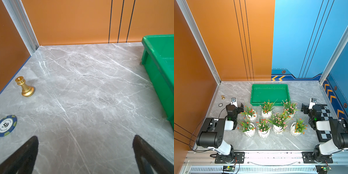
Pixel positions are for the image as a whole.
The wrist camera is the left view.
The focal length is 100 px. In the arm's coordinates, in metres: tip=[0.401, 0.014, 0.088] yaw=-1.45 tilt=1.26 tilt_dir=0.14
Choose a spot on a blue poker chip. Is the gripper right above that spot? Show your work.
Blue poker chip: at (5, 126)
Going straight down, the gripper lands at: (89, 158)
Offset right in the picture ≈ -0.165 m
Offset up in the picture ≈ 0.051 m
Picture right, in the arm's axes = (cos(yaw), sin(yaw)) = (cos(-1.45), sin(-1.45)) = (0.121, -0.993)
Picture up, in the arm's axes = (-sin(yaw), cos(yaw)) = (0.993, 0.121)
Move = offset right * picture right + offset up * picture up = -0.165 * (0.121, -0.993) + 0.051 * (0.993, 0.121) = (0.031, 0.170) m
Goal = tip + move = (0.401, 0.014) + (0.031, 0.170) = (0.432, 0.184) m
Length of the move = sqrt(0.031^2 + 0.170^2) = 0.173 m
Lined up (within 0.02 m)? 0.173 >= 0.02, so no
